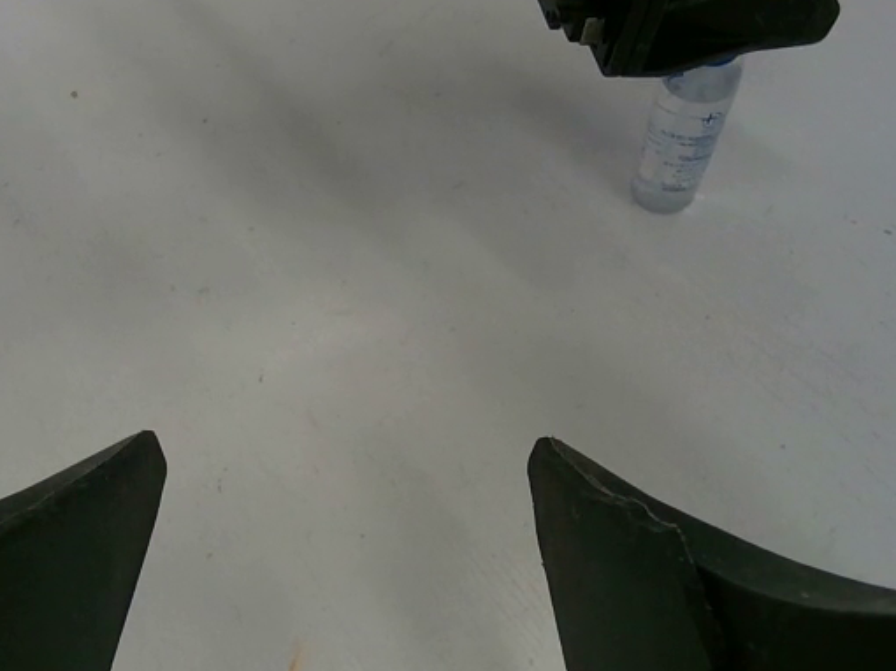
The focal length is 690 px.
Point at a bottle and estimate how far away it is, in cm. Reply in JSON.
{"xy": [694, 99], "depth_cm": 28.5}
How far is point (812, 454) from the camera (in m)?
0.291
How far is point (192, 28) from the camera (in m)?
0.470
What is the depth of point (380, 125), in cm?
40.6
